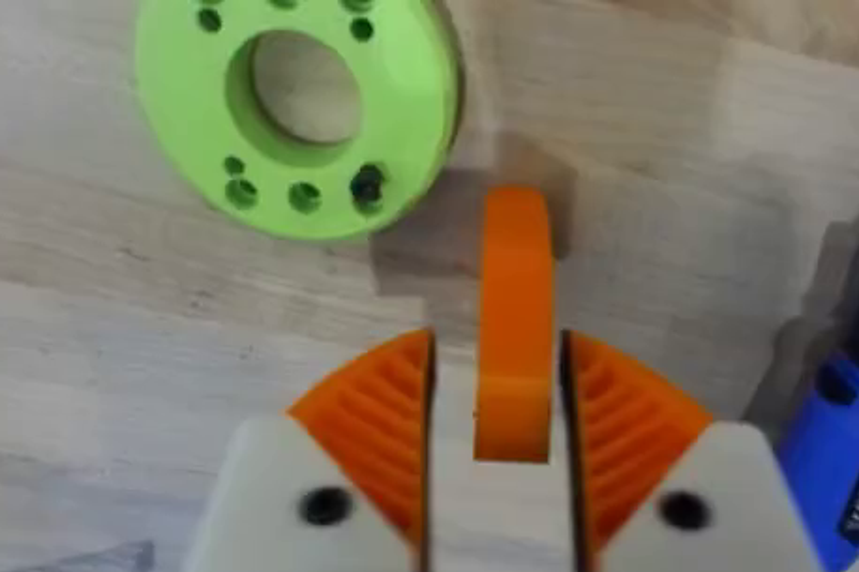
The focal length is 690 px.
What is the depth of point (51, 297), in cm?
25.1
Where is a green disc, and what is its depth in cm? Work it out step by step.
Pixel: (306, 190)
Endpoints: (150, 120), (454, 120)
Size in the image = 454 - 150 = 304 px
Actual size ≈ 8.7 cm
Depth = focal length × actual size / size in the image = 690 × 8.7 / 304 = 19.7 cm
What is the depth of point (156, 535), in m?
0.325
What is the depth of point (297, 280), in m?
0.246
